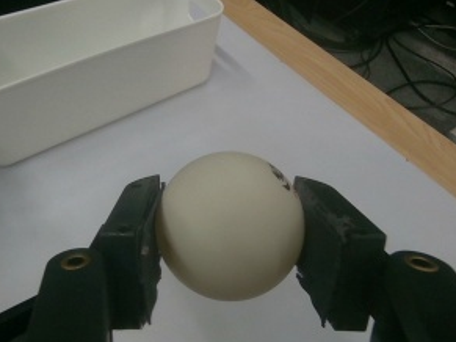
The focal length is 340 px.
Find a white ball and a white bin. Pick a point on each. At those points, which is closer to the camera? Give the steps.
White ball: at (231, 212), depth ≈ 8.1 cm
White bin: at (39, 88), depth ≈ 28.7 cm
Compare the depths: 8.1 < 28.7
Closer: white ball
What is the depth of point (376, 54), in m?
1.528
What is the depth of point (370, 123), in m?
0.429
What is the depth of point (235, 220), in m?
0.081
